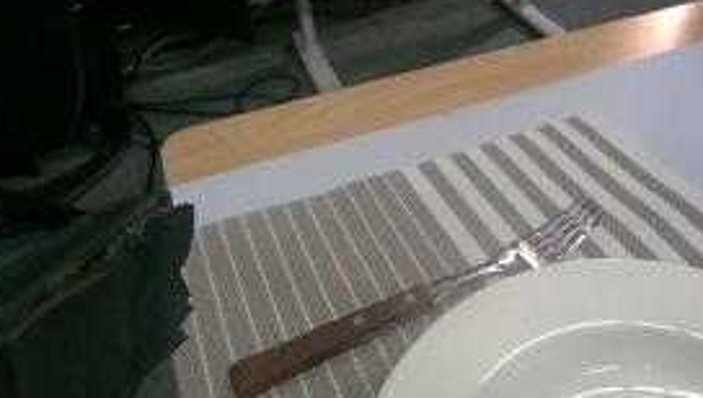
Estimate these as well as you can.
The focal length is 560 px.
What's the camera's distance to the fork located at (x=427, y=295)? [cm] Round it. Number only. 27
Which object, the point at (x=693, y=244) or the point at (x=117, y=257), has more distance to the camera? point at (x=693, y=244)
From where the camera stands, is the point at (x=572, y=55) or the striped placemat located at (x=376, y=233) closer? striped placemat located at (x=376, y=233)
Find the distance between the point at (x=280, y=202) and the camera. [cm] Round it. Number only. 34
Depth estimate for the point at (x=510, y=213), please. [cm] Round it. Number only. 32
